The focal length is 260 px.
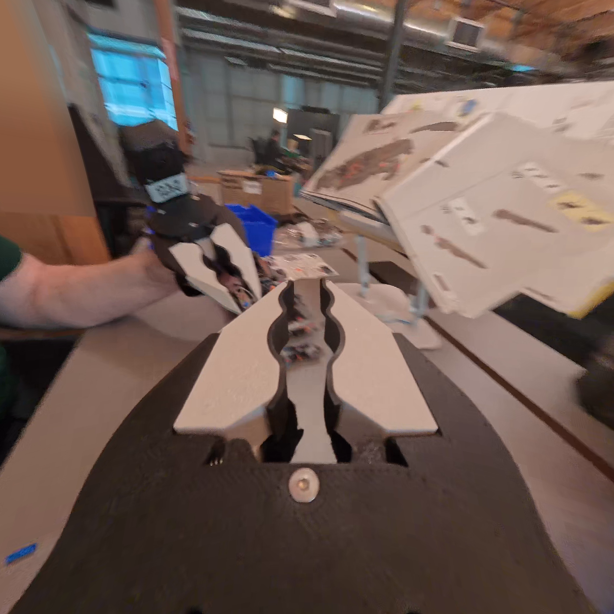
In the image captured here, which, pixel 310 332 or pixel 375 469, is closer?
pixel 375 469

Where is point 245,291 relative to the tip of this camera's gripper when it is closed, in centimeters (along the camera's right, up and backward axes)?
(-5.9, 0.0, -9.2)

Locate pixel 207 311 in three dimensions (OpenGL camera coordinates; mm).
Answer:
(-185, -9, -476)

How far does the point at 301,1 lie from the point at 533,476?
536.8 centimetres

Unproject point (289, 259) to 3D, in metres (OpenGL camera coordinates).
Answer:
(-0.048, 0.131, -0.716)

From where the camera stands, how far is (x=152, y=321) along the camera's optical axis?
1.442 feet

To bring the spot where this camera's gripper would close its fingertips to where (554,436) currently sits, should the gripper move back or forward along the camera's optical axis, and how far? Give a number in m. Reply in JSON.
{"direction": "forward", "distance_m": 0.162}

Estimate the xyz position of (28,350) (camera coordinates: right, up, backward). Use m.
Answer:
(-0.467, -0.074, -0.432)

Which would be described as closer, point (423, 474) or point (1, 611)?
point (423, 474)

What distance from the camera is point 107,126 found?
4404mm

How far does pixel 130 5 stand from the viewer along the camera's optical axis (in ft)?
13.27

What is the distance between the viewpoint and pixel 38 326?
40.3 cm

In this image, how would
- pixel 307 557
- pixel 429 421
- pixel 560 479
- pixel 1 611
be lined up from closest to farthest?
pixel 307 557 < pixel 429 421 < pixel 1 611 < pixel 560 479

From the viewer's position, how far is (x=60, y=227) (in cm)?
62.5

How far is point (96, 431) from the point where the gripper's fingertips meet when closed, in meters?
0.30

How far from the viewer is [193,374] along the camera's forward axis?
3.04 inches

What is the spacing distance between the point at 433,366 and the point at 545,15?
23.238ft

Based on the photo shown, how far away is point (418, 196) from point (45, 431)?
509 millimetres

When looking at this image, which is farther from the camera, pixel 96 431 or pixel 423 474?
pixel 96 431

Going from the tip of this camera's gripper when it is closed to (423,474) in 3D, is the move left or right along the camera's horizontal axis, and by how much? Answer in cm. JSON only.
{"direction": "right", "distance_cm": 2.4}

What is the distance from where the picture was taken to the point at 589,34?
420.4 centimetres

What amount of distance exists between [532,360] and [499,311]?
77.0 centimetres

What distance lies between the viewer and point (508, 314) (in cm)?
106.7

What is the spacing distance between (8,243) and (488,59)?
22.364ft

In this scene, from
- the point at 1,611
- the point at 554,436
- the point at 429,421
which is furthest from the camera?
the point at 554,436

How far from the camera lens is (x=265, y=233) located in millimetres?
646

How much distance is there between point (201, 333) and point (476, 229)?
42.1cm
